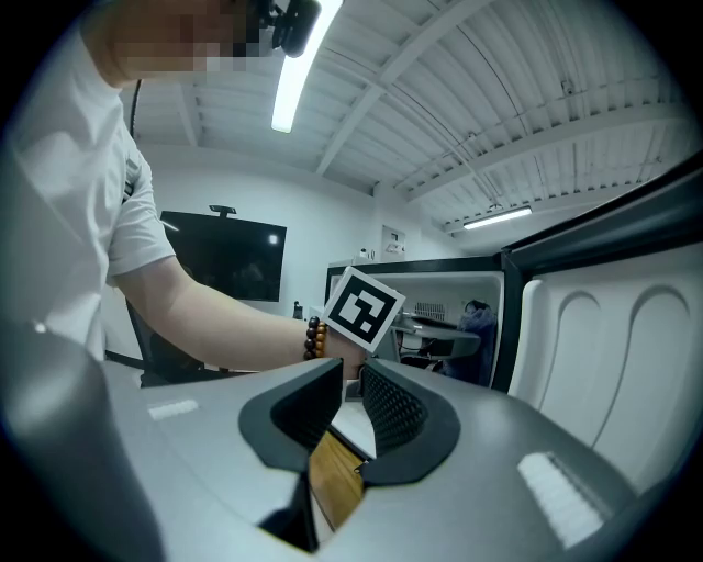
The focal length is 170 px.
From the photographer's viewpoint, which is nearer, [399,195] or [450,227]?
[399,195]

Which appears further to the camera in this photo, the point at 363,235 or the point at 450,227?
the point at 450,227

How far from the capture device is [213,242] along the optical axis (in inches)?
46.62

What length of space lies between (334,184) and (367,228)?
809 mm

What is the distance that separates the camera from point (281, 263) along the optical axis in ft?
4.826

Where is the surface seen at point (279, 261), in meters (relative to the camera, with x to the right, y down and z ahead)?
(-0.717, -0.144, 1.461)

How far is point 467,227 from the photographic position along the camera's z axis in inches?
105.42

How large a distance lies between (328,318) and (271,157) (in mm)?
2534

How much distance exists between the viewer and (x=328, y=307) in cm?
16.7

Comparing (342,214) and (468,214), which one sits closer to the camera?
(342,214)

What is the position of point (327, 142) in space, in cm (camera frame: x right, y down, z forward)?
(-35.4, -168.0, 170.8)

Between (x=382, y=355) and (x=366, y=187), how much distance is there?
9.215 ft

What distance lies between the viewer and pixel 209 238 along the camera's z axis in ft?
3.821

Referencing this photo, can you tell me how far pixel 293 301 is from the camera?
1.833m

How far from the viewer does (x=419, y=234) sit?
9.065 feet

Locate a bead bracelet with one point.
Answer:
[314, 338]

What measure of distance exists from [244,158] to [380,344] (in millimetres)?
2576

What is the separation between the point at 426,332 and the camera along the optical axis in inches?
6.51
